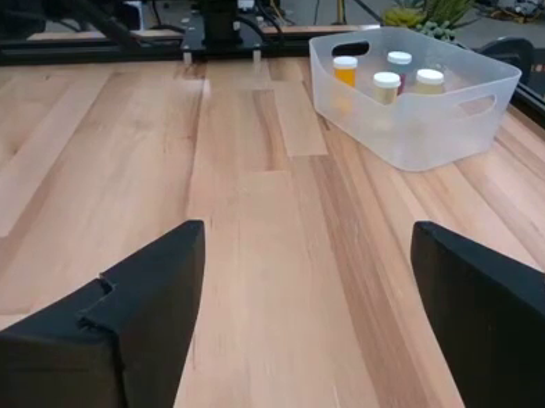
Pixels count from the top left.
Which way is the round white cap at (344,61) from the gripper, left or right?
right
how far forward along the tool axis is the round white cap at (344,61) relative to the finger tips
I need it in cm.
41.0 cm
